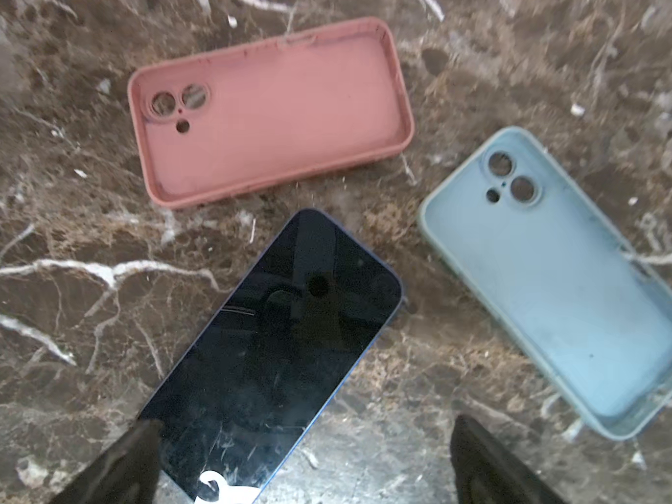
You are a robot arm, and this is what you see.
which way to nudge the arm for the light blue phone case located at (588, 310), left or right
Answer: right
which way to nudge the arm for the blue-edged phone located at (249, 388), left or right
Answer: left
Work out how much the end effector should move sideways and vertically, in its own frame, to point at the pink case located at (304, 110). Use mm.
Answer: right by 2 millimetres, up by 68 millimetres
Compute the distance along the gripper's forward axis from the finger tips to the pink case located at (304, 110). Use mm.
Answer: around 140 millimetres
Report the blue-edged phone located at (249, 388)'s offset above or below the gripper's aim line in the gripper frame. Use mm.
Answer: down by 53 millimetres
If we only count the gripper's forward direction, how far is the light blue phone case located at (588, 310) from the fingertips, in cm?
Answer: around 8.0 centimetres
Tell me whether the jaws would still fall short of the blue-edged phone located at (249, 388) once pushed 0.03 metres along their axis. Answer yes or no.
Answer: yes
